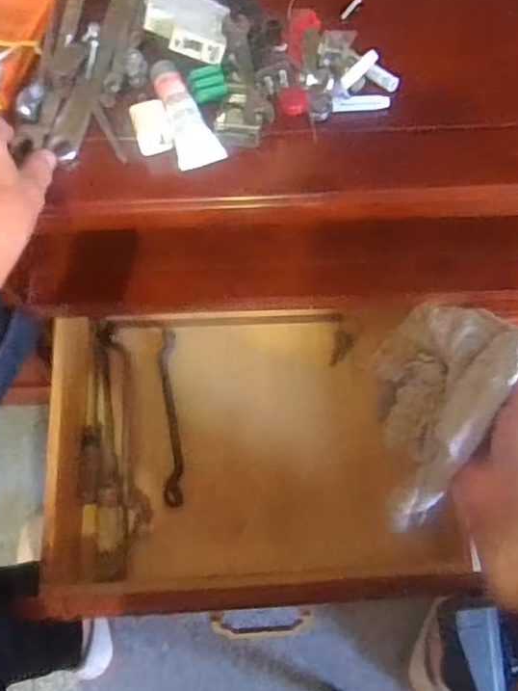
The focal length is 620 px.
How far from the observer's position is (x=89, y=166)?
52.3 centimetres

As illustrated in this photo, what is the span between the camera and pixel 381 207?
0.53 metres

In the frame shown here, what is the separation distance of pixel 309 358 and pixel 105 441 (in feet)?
0.87

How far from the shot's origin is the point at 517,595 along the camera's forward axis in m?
0.38

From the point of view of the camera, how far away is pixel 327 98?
1.705 feet

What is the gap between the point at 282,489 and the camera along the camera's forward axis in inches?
28.23

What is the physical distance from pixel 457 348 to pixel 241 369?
0.38 m

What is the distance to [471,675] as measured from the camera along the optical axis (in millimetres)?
355

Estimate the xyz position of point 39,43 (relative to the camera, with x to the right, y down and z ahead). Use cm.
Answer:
(-17.8, -24.6, 54.0)

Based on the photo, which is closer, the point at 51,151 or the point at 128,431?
the point at 51,151

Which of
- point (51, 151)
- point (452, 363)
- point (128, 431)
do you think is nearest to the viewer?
point (452, 363)

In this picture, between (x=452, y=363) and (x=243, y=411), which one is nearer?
(x=452, y=363)

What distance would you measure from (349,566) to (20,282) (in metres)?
0.46

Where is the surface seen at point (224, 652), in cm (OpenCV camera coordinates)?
(-4.5, 42.9, 84.2)

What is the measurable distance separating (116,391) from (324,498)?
0.933 feet

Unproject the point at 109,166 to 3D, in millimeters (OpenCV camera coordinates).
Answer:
(-120, -144, 525)

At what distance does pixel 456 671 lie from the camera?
36.2cm

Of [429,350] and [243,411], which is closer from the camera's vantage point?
[429,350]

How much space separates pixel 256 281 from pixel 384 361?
26.5 centimetres

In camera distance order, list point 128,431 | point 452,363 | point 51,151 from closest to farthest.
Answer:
point 452,363
point 51,151
point 128,431

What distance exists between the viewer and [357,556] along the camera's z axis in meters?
0.66

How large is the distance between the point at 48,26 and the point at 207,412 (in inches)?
16.74

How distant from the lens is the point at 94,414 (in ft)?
2.47
